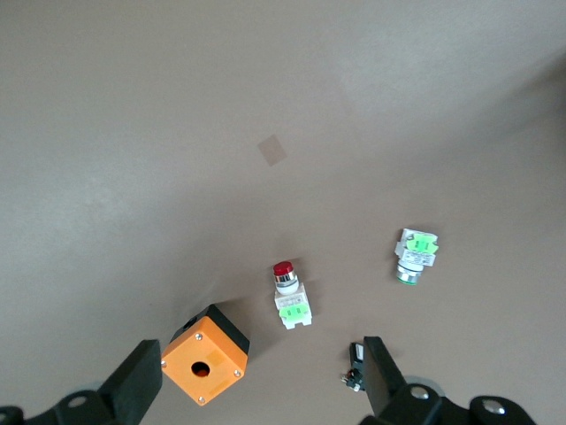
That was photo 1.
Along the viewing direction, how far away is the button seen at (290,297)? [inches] 16.2
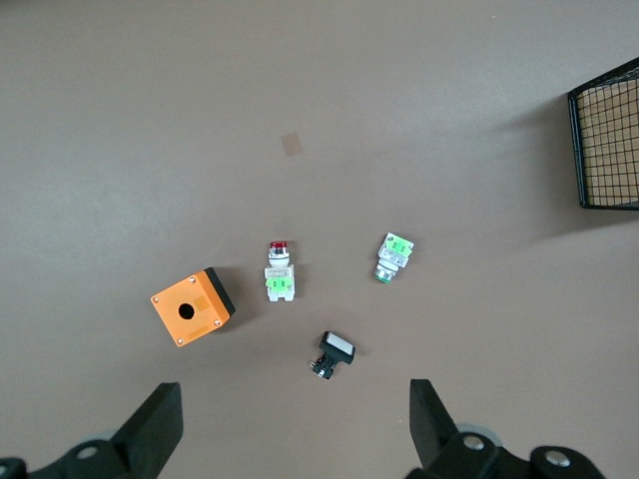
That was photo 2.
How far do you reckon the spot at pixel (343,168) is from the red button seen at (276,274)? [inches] 6.8
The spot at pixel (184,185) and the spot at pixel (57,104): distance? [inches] 8.4
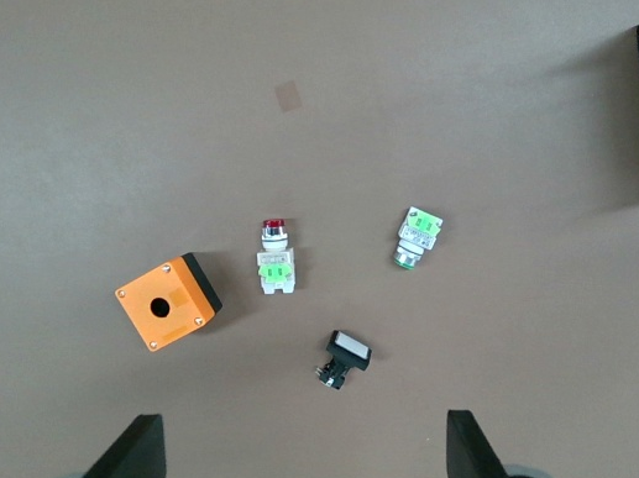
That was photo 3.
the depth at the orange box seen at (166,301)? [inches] 20.4
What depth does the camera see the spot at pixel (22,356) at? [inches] 23.7
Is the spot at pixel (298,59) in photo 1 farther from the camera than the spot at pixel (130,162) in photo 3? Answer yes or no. No
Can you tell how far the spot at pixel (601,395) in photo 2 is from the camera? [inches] 21.8
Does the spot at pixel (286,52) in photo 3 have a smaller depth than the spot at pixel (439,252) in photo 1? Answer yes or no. No
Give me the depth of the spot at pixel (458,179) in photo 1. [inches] 15.8
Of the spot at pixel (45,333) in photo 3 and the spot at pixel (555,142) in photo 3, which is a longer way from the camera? spot at pixel (45,333) in photo 3
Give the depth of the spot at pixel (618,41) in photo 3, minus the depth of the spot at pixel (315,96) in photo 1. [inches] 4.2
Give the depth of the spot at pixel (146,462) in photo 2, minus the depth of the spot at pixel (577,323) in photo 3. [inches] -16.3
